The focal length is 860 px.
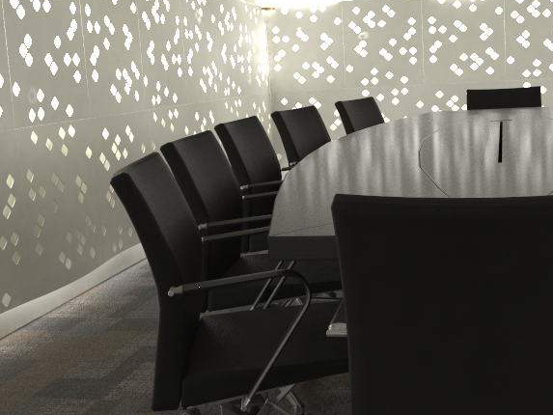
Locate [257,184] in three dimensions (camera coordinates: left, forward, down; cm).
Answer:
(6, 284, -8)

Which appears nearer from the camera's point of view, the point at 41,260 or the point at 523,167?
the point at 523,167

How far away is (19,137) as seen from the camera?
326cm

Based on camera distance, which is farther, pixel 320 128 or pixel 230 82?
pixel 230 82

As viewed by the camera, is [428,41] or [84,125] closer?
[84,125]

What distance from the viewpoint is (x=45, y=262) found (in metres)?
3.40

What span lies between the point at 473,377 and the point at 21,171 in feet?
8.11

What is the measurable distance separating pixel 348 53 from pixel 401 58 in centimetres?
40

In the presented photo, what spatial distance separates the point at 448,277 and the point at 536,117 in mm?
2802

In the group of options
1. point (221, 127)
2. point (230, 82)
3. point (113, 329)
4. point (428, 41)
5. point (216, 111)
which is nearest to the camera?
point (221, 127)

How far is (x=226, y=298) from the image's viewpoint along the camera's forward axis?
87.4 inches

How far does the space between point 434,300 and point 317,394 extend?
139 cm

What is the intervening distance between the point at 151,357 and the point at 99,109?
55.2 inches

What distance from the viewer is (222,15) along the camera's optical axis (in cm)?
552

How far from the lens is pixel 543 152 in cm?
235

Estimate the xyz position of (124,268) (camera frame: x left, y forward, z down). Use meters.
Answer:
(0.74, 4.23, 0.30)

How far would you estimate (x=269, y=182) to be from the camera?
2.83 metres

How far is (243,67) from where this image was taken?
235 inches

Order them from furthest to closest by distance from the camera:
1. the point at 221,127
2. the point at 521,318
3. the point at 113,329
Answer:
the point at 113,329
the point at 221,127
the point at 521,318

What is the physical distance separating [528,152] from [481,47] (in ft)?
13.2

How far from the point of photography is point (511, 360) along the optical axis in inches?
44.3

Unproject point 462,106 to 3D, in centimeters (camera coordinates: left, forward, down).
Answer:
(-141, 640, -76)

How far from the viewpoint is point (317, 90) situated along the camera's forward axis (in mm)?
6505
